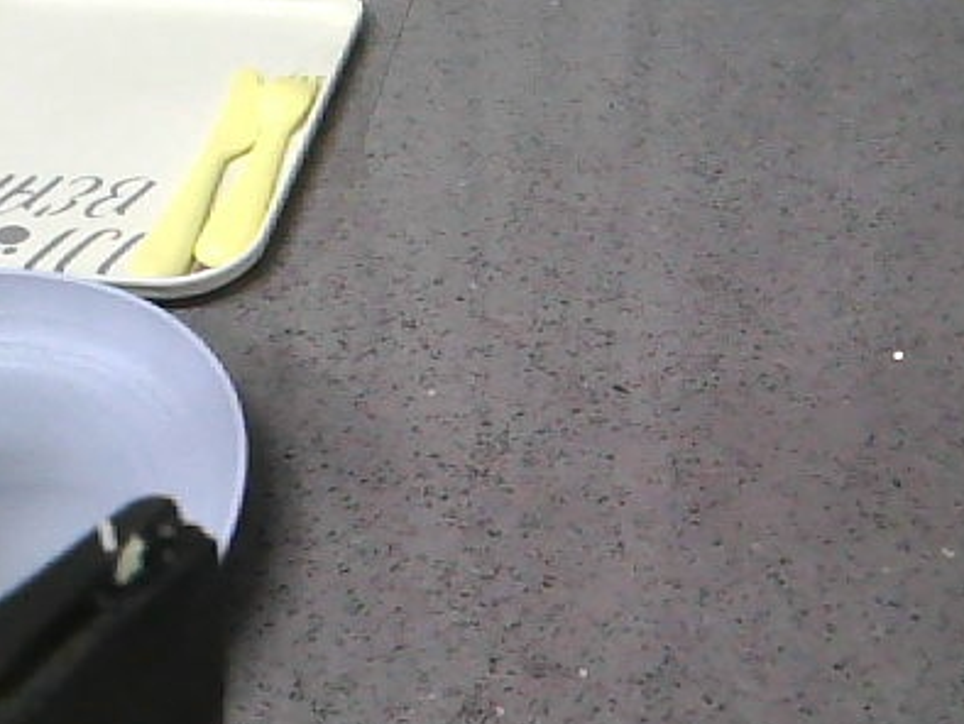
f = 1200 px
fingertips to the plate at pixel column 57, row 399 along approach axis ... 27.2 cm
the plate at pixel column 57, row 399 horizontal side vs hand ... Left
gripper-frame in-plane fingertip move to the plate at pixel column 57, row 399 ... Left 18.3 cm / down 12.6 cm
